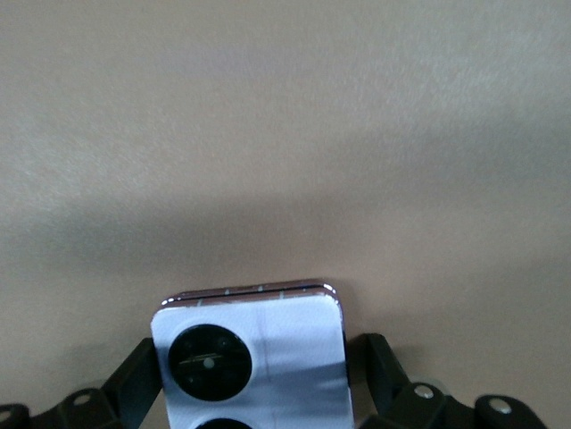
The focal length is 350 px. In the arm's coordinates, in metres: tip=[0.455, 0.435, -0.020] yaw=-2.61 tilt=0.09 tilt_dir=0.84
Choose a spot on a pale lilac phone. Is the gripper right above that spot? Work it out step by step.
Pale lilac phone: at (254, 345)
Where the gripper would land: (264, 341)
Gap right in the image ≈ 0.001 m
Gap up in the image ≈ 0.017 m
Image right, in the arm's axes = (cos(yaw), sin(yaw)) = (cos(-2.61), sin(-2.61)) = (-0.862, -0.507)
Image up, in the arm's axes = (-sin(yaw), cos(yaw)) = (0.507, -0.862)
Move = gap right × image right + gap up × image up = 0.001 × (-0.862, -0.507) + 0.017 × (0.507, -0.862) = (0.008, -0.015) m
Goal = tip + move = (0.455, 0.435) + (0.008, -0.015) = (0.463, 0.420) m
Length of the move = √(0.008² + (-0.015)²) = 0.017 m
Lined up (within 0.02 m)? 0.017 < 0.02, so yes
